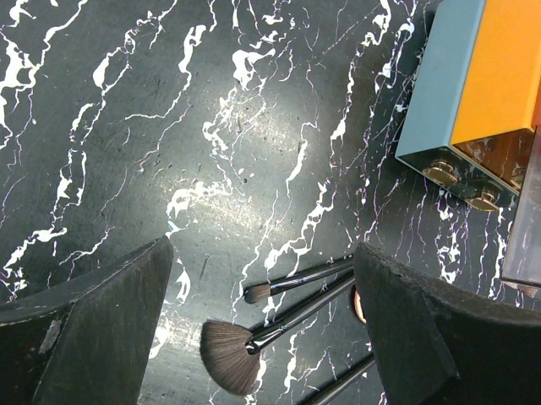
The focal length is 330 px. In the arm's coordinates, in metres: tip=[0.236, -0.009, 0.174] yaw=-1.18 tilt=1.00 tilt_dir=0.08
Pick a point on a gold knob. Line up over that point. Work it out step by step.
Gold knob: pixel (440, 172)
Spot straight below the gripper: (186, 234)
Error right in the picture ≈ 0.276 m
Error up in the picture ≈ 0.069 m
Picture right, in the arm's axes = (cos(yaw), sin(yaw)) = (cos(-1.18), sin(-1.18)) = (0.381, -0.925)
Picture up, in the arm's axes = (-sin(yaw), cos(yaw)) = (0.925, 0.381)
Move = error right · picture right + error up · picture up = 0.276 · (0.381, -0.925) + 0.069 · (0.925, 0.381) = (0.169, -0.229) m
Goal = tip + move = (0.236, -0.009) + (0.169, -0.229) = (0.405, -0.238) m
Distance to move = √(0.169² + (-0.229)²) = 0.285 m
Lined up before moving (within 0.02 m)? 0.285 ≥ 0.02, so no
